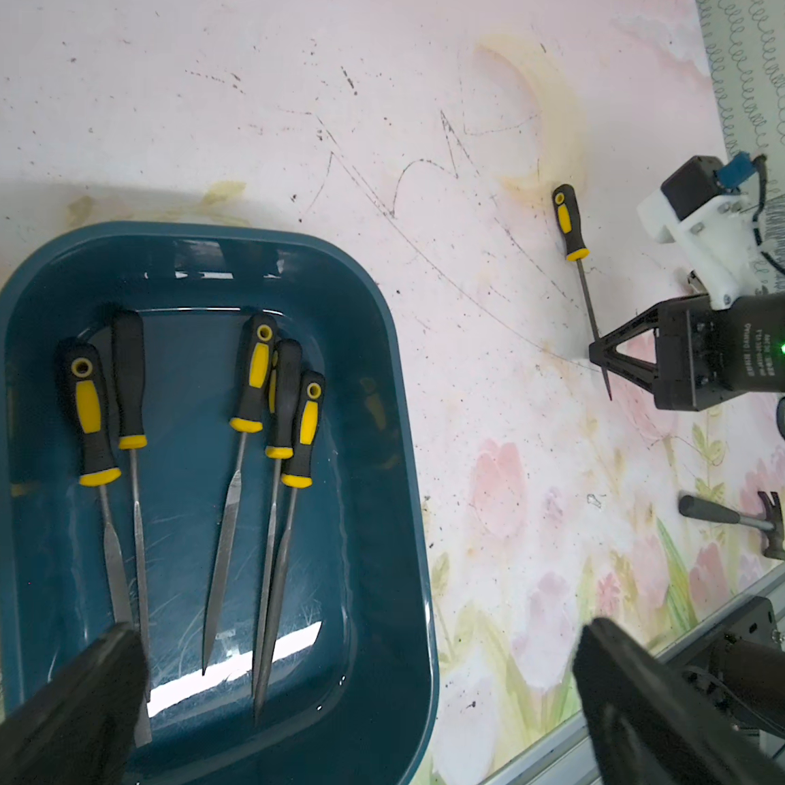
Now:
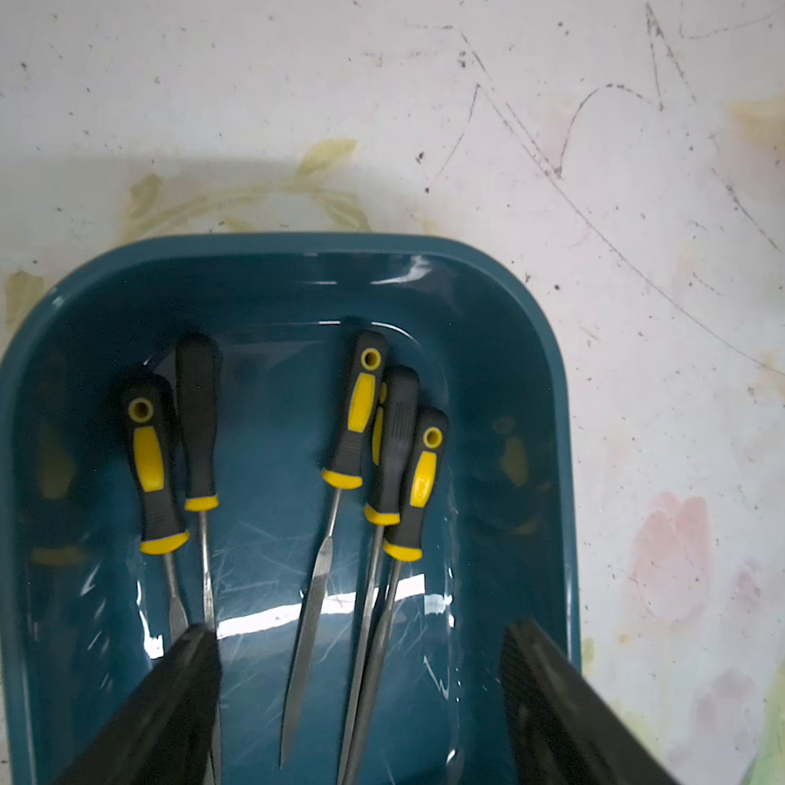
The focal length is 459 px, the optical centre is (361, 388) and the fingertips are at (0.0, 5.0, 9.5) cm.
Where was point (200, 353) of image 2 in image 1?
[131, 323]
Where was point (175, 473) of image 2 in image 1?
[108, 421]
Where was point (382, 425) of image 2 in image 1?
[276, 383]
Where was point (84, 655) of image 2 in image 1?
[34, 574]
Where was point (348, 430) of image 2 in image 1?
[249, 386]
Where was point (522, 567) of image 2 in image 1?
[387, 496]
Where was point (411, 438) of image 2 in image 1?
[298, 390]
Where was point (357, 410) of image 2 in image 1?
[255, 370]
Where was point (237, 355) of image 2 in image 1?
[157, 331]
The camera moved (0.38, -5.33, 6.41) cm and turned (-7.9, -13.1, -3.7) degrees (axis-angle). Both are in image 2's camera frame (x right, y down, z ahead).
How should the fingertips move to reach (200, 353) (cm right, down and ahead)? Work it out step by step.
Same point in image 1: (131, 323)
Lens distortion: small
Without the rotation = (131, 323) rotated by (7.9, 13.1, 3.7) degrees = (252, 254)
Disparity in y = 254 - 353 = -99 px
Pixels from centre = 254 - 388 = -134 px
Depth = (focal length * move down - pixels from centre * move ahead) / disparity = (459 * (-5.33) - (-134) * 6.41) / (-99) = (-2446.47 - (-858.94)) / (-99) = -1587.53 / (-99) = 16.0 cm
Right of the camera = (x - centre x) * depth / focal length = (200 - 361) * 16.0 / 459 = -5.6 cm
Down from the camera = (y - centre y) * depth / focal length = (353 - 388) * 16.0 / 459 = -1.2 cm
Offset = (right, down, depth) - fingertips = (-5.6, -1.2, 16.0) - (0.0, 5.0, 9.5) = (-5.6, -6.2, 6.5) cm
Between the fingers? no
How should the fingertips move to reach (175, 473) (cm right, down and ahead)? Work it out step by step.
Same point in image 1: (108, 421)
Lens distortion: small
Without the rotation = (108, 421) rotated by (7.9, 13.1, 3.7) degrees = (232, 346)
Disparity in y = 346 - 473 = -127 px
Pixels from centre = 346 - 388 = -42 px
Depth = (focal length * move down - pixels from centre * move ahead) / disparity = (459 * (-5.33) - (-42) * 6.41) / (-127) = (-2446.47 - (-269.22)) / (-127) = -2177.25 / (-127) = 17.1 cm
Right of the camera: about -7.0 cm
Down from the camera: about 3.0 cm
Offset = (right, down, depth) - fingertips = (-7.0, 3.0, 17.1) - (0.0, 5.0, 9.5) = (-7.0, -2.0, 7.6) cm
Between the fingers? no
